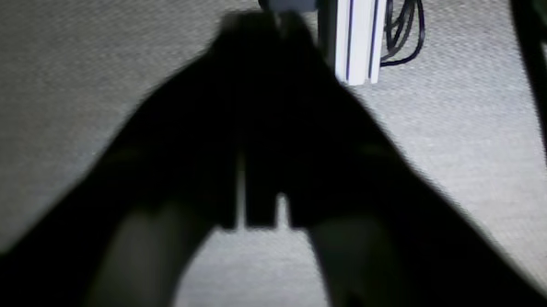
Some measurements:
[request] camera to the surface at column 454, row 20 distance pls
[reply] 67.9 cm
[request] Estimate depth: the surface at column 461, row 77.
[reply] 75.6 cm
[request] Which lies at the greater depth: the surface at column 116, row 80 or the surface at column 419, row 146?
[reply] the surface at column 419, row 146
[request] What is the depth value of the surface at column 480, row 2?
[reply] 66.1 cm
[request] How far does the surface at column 387, row 85 lie from the point of view of this shot?
[reply] 75.6 cm
